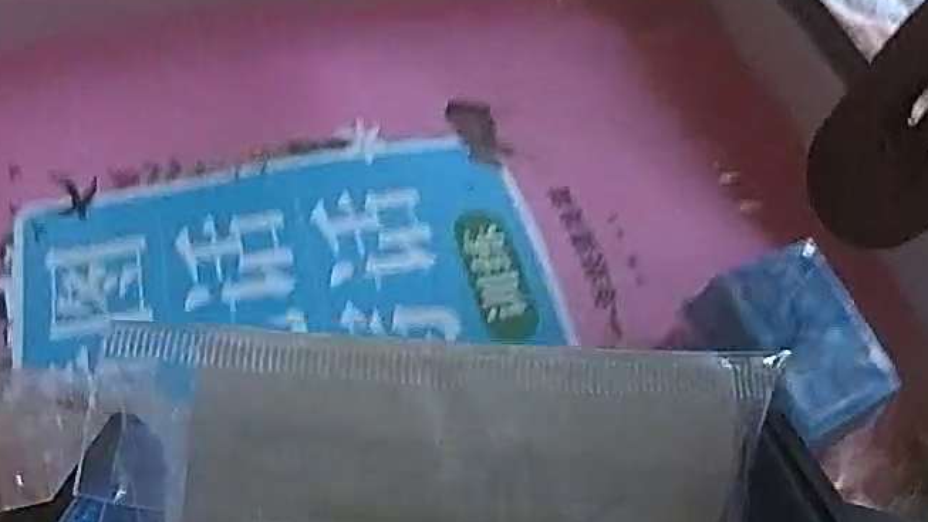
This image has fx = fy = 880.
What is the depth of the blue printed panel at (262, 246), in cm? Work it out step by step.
Physical size ≈ 12.8 cm
Edge pixels: (3, 260), (540, 231)
Size in pixels = √((540 − 3)² + (260 − 231)²) = 538 px
Depth = focal length × physical size ÷ size in pixels = 880 × 12.8 ÷ 538 = 20.9 cm
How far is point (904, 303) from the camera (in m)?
0.209
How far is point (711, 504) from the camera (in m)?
0.105
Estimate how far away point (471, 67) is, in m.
0.244
